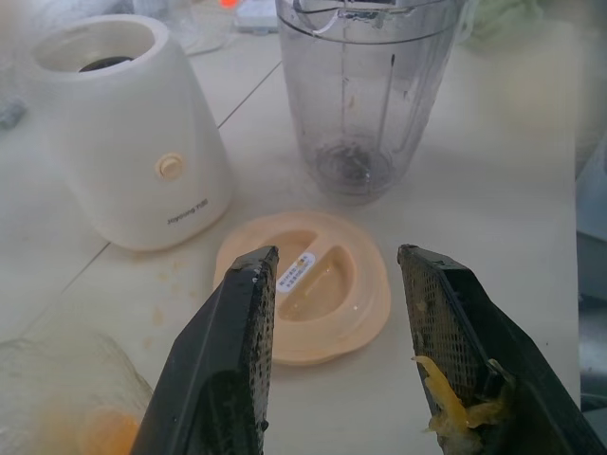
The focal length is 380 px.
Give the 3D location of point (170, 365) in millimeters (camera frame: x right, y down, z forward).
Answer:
(-22, 23, 62)

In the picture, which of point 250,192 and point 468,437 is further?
point 250,192

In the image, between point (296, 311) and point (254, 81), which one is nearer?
point (296, 311)

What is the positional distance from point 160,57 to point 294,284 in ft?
0.577

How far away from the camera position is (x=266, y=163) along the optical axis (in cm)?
38.1

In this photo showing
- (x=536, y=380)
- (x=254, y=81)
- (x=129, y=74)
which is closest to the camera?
(x=536, y=380)

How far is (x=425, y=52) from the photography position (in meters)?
0.226

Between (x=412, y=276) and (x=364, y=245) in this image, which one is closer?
(x=412, y=276)

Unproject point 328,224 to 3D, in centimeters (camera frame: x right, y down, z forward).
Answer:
(2.1, -0.4, 30.1)

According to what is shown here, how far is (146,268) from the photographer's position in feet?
0.987

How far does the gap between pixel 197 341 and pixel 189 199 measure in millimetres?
255

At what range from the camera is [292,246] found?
292 mm

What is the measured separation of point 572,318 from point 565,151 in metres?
0.212

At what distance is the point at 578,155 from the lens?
0.386 meters

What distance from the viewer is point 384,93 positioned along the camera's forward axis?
0.241 metres

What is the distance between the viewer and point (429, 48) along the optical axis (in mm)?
224

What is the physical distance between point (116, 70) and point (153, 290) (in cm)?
15.7

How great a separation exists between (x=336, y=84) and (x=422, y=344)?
19.1 centimetres

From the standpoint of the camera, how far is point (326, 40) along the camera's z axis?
21.4cm

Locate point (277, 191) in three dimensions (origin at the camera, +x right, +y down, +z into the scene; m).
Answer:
(-0.023, -0.035, 0.353)

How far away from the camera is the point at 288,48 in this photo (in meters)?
0.235

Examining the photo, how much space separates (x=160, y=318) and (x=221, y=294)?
0.224 metres

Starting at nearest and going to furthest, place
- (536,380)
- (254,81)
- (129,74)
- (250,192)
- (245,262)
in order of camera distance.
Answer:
(536,380)
(245,262)
(129,74)
(250,192)
(254,81)
